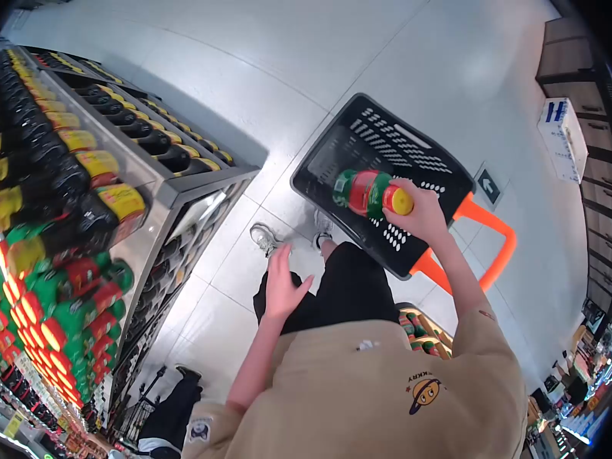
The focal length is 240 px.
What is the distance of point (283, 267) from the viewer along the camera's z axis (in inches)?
17.39

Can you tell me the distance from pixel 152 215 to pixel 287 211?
36.95 inches

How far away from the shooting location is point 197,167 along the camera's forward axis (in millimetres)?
567

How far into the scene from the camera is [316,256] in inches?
49.01

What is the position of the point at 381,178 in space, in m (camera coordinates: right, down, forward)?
(0.140, -0.094, 0.411)

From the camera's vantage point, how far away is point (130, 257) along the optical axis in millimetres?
376

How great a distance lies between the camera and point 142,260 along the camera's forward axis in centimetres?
37.8

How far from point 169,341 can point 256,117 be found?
187.0cm

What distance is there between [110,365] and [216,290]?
95.6 cm

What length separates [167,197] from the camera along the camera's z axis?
343 millimetres

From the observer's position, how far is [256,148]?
3.780 ft

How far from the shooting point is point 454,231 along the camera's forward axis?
132.5cm

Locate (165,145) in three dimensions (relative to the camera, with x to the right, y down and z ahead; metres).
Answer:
(-0.381, -0.236, 0.534)

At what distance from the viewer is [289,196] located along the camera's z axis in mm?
1251

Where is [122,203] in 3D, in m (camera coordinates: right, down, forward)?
(-0.271, -0.042, 0.269)
